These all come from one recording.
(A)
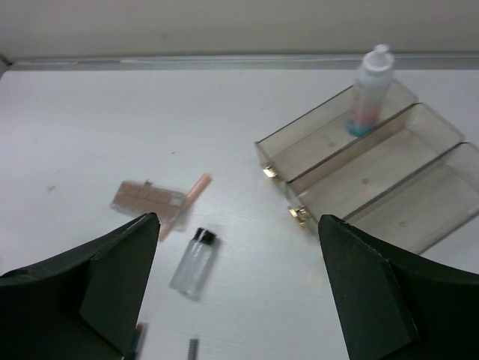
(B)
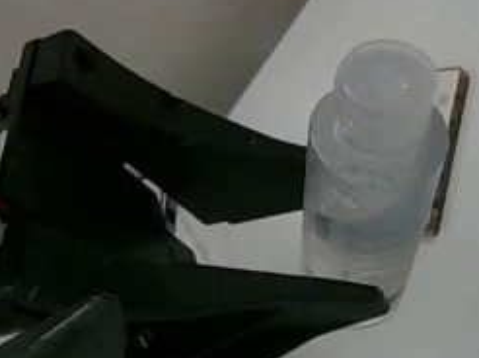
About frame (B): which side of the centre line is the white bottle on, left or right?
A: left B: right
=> B
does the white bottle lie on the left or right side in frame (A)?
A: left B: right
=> B
